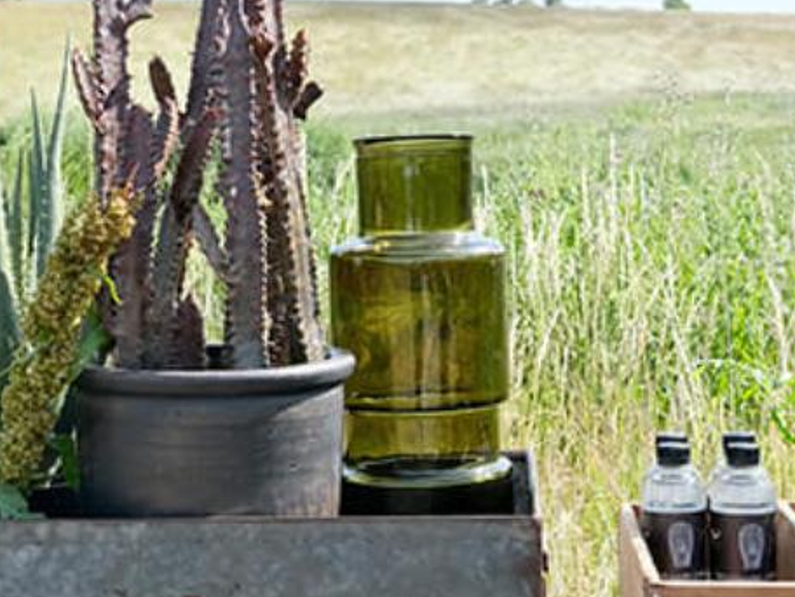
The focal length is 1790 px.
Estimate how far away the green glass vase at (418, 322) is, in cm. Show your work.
Edges: (421, 134), (418, 510)
Real size: about 36.5 cm
Size in pixels = sqrt((421 - 418)^2 + (510 - 134)^2) = 376 px
Depth = focal length * real size / size in pixels = 1790 * 36.5 / 376 = 173.8 cm
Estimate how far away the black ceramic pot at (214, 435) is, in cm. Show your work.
Edges: (74, 429), (344, 429)
Real size: about 23.6 cm
Size in pixels = 344 - 74 = 270 px
Depth = focal length * real size / size in pixels = 1790 * 23.6 / 270 = 156.5 cm
